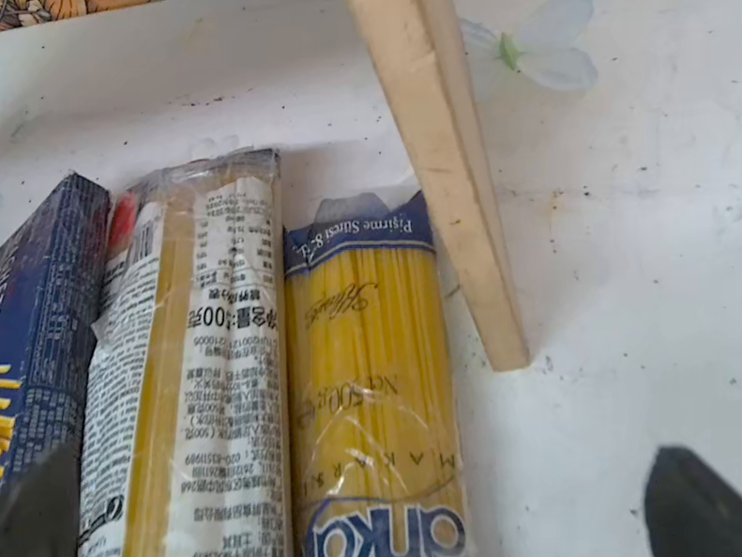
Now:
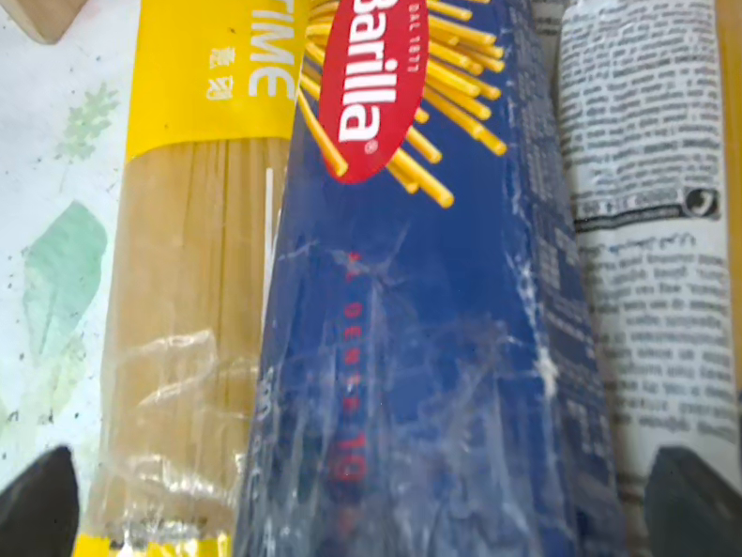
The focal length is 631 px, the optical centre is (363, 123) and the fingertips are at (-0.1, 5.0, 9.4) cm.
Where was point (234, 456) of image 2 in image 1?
out of view
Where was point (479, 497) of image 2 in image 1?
out of view
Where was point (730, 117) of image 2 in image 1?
[140, 433]
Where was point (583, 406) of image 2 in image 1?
out of view
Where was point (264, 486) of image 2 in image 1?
out of view
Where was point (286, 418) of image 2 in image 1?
out of view
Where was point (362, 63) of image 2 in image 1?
out of view
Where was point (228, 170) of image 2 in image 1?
out of view
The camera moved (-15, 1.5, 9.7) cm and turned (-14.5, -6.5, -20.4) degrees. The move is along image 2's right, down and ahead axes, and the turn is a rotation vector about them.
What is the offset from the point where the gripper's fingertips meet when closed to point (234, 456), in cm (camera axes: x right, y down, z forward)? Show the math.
Match in image 1: out of view, so can't triangulate
Depth ≈ 15.2 cm
Right of the camera ≈ -3.1 cm
Down from the camera ≈ 7.4 cm
Offset = (right, down, depth) - fingertips = (-3.1, 7.4, 15.2) - (-0.1, 5.0, 9.4) = (-3.0, 2.4, 5.8) cm
Between the fingers? no
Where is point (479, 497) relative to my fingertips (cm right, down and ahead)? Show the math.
Match in image 1: out of view, so can't triangulate
Depth ≈ 10.0 cm
Right of the camera ≈ 1.9 cm
Down from the camera ≈ 5.5 cm
Offset = (right, down, depth) - fingertips = (1.9, 5.5, 10.0) - (-0.1, 5.0, 9.4) = (2.0, 0.5, 0.6) cm
Between the fingers? yes
